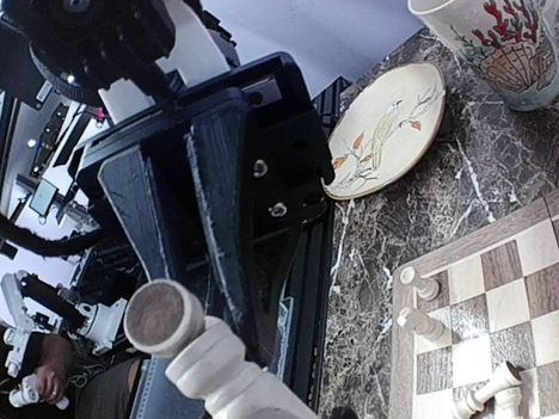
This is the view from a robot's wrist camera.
How far away from the viewer does the point at <318, 388> sit?
Answer:
37.0 cm
How far away from the viewer does the point at <428, 142> sit?
Answer:
38.5 cm
How far away from the viewer does the point at <551, 357> sit?
Answer:
18.9 cm
How far away from the viewer does the point at <123, 164> sit?
Answer:
13.1 cm
How far away from the viewer does the point at <458, 45> sit?
Answer:
28.8 cm
